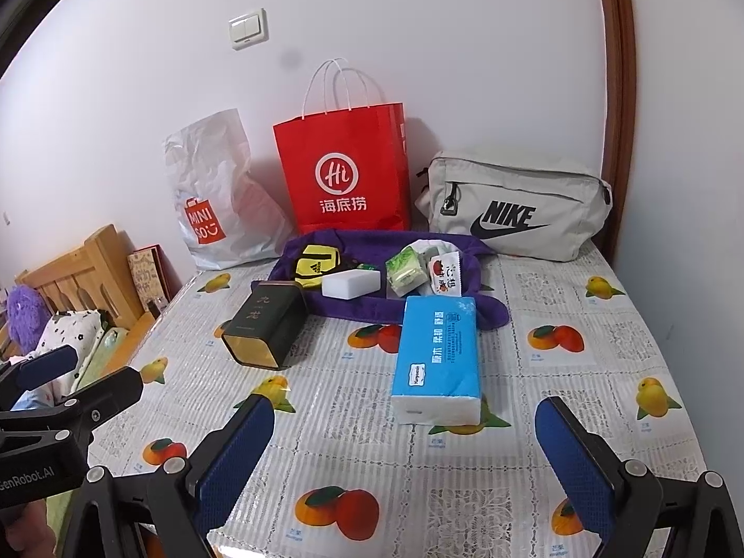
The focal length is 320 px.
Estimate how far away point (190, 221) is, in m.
0.541
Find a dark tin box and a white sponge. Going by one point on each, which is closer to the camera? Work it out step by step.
Dark tin box: at (265, 326), depth ≈ 38.5 cm
White sponge: at (352, 284), depth ≈ 43.5 cm
Comparison: 38.5 < 43.5
Closer to the camera: dark tin box
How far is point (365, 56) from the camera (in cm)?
51.0
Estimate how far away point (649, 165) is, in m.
0.484
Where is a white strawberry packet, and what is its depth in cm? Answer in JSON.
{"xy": [443, 276], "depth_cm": 46.6}
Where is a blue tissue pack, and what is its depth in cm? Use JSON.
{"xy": [438, 354], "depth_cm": 33.0}
